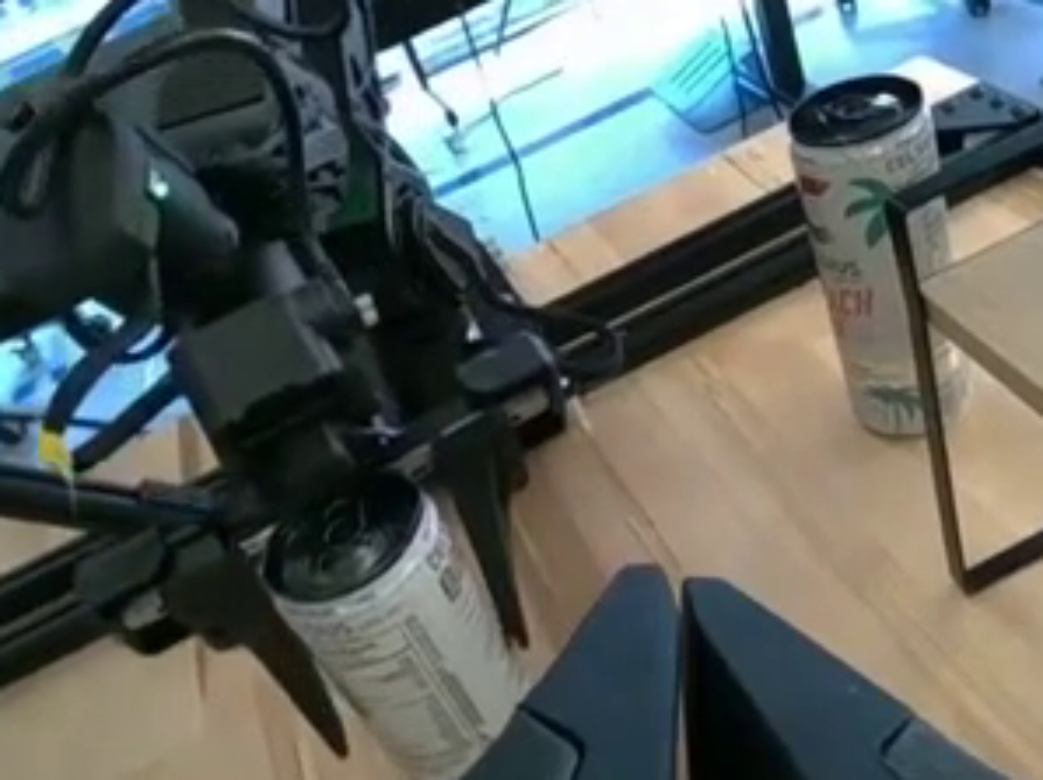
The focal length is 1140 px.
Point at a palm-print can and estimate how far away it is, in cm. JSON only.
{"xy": [862, 134], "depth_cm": 44.1}
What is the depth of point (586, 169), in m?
2.719
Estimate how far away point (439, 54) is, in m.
3.532
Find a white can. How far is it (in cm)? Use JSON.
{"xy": [372, 578], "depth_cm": 34.5}
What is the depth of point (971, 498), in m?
0.488
